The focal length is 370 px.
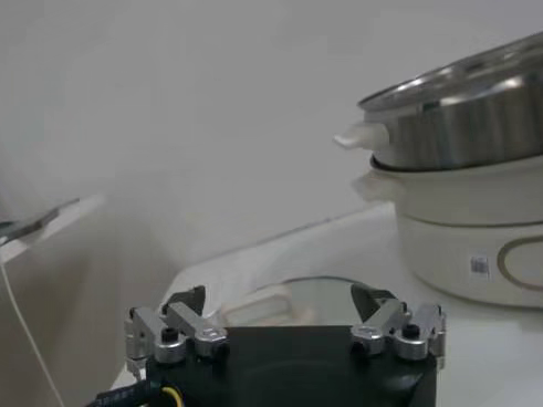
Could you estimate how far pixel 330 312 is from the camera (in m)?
0.44

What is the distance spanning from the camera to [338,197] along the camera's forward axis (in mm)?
746

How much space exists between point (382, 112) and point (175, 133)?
475 millimetres

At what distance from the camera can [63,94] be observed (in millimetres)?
713

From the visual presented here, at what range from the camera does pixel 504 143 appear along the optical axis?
0.936ft

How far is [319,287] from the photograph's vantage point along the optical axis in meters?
0.51

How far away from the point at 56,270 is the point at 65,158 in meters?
0.26

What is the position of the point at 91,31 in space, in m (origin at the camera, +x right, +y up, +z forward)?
(-0.344, 0.327, 0.682)

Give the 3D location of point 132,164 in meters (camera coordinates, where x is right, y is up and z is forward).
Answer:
(-0.288, 0.081, 0.743)

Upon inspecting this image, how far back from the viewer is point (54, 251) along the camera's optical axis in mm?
797

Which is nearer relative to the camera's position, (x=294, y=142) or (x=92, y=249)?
(x=294, y=142)

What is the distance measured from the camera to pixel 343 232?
0.67 metres

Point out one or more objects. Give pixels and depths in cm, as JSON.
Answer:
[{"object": "cover", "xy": [312, 292], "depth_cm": 49.6}, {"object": "steamer", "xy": [500, 105], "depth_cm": 27.8}]

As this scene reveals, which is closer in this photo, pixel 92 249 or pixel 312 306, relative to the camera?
pixel 312 306

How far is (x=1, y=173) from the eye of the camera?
2.485ft

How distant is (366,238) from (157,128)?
45.2 centimetres

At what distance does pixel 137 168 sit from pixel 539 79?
670 millimetres

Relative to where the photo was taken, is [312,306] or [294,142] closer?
[312,306]
